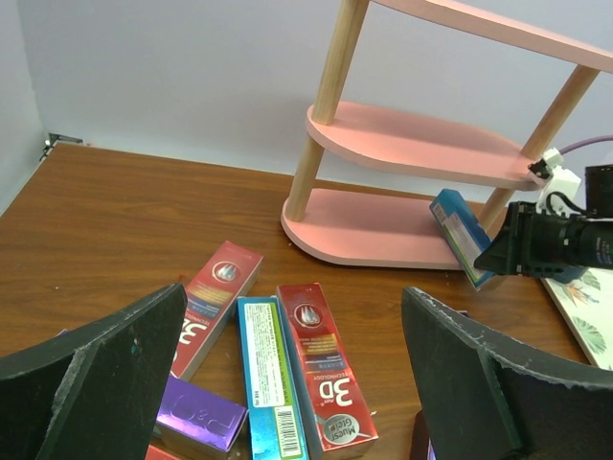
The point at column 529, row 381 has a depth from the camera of 0.06 metres.
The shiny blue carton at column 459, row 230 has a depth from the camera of 0.63 metres.
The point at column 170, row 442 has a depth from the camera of 0.32 metres.
